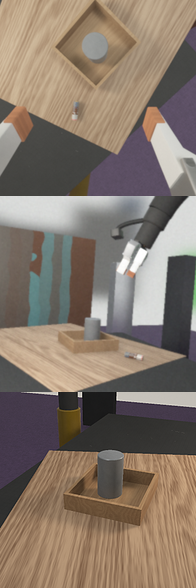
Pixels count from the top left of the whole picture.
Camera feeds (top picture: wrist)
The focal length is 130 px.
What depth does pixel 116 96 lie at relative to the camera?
33.4 cm

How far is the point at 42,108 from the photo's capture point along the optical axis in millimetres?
351

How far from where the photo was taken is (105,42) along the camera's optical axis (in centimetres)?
23.3

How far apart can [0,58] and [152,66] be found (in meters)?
0.392

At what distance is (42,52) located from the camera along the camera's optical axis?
12.81 inches

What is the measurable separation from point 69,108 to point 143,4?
315 mm

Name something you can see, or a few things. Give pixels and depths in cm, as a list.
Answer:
- battery (75, 110): 33.2 cm
- cylinder (95, 47): 23.5 cm
- tray (101, 24): 30.3 cm

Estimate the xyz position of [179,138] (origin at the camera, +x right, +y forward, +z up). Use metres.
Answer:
(0.782, 1.202, -0.389)

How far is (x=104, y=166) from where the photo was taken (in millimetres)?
1294

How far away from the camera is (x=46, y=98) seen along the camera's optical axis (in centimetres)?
34.5

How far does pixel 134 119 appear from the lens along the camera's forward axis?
34.2 cm

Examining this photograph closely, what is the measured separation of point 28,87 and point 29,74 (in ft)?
0.116

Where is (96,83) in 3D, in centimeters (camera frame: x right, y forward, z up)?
(-0.4, 32.8, 3.8)

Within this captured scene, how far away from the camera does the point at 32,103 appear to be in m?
0.350
